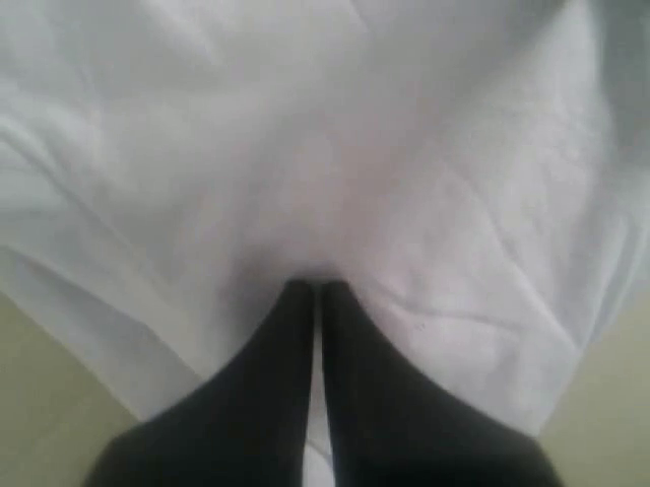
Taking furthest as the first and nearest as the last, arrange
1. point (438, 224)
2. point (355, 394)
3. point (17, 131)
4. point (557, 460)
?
point (557, 460) > point (438, 224) > point (17, 131) > point (355, 394)

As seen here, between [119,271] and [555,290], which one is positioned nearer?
[119,271]

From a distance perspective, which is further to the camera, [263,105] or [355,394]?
[263,105]

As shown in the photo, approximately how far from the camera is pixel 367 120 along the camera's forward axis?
146mm

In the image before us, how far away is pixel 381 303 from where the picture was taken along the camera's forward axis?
15.8 centimetres

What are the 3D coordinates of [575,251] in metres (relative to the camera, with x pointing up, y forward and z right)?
(-0.011, 0.183, 0.091)

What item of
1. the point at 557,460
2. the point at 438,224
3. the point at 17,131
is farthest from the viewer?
the point at 557,460

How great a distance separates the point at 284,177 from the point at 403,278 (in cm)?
5.1

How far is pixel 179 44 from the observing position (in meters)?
0.128

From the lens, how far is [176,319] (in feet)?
0.445

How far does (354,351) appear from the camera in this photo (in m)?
0.087

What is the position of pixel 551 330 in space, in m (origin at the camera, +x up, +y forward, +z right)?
(-0.040, 0.185, 0.084)

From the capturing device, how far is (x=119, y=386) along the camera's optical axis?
0.135 meters

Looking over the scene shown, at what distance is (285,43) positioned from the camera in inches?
5.28

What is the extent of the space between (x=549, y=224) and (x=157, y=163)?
13.2 centimetres

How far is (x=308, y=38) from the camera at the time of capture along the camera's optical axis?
13.6 centimetres

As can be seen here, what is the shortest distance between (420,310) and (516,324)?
0.131 feet

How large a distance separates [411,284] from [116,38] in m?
0.108

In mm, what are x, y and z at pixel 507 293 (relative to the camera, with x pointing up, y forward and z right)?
(-25, 174, 64)

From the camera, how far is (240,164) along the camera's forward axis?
0.135 m

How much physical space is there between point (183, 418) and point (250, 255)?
0.255ft

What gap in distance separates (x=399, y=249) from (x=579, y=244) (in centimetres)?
7.4

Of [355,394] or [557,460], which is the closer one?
[355,394]
